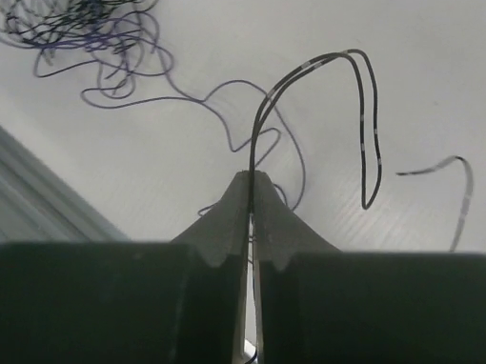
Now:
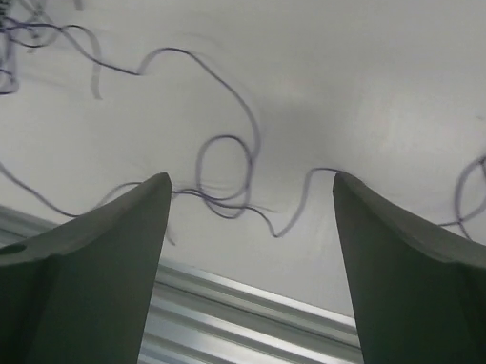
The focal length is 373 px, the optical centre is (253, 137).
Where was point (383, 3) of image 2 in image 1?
[463, 124]
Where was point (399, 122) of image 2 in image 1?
[440, 233]
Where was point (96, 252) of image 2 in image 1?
on the gripper
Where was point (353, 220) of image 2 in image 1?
on the gripper
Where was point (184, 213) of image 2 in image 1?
hidden
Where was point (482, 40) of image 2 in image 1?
out of view
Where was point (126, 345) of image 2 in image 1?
on the gripper
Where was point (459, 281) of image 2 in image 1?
on the gripper
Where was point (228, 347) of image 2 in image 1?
out of view
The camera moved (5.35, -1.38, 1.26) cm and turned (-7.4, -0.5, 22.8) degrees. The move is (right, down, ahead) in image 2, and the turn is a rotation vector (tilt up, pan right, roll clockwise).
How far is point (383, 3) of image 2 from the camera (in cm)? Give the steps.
Same point in image 1: (463, 124)
Lens distortion: small
Without the rotation = (463, 124) rotated by (7.4, 0.5, -22.8) degrees = (441, -8)
Parallax in x = 441 - 383 = 58 px
Pixels from centre = 441 - 253 = 188 px
Depth = (focal length * move right - pixels from centre * move ahead) / parallax = (373 * 5.35 - 188 * 1.26) / 58 = (1995.55 - 236.88) / 58 = 1758.67 / 58 = 30.3 cm
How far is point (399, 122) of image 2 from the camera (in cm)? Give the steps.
Same point in image 1: (440, 233)
Lens distortion: small
Without the rotation = (440, 233) rotated by (7.4, 0.5, -22.8) degrees = (455, 105)
Parallax in x = 455 - 399 = 56 px
Pixels from centre = 455 - 253 = 202 px
Depth = (focal length * move right - pixels from centre * move ahead) / parallax = (373 * 5.35 - 202 * 1.26) / 56 = (1995.55 - 254.52) / 56 = 1741.03 / 56 = 31.1 cm
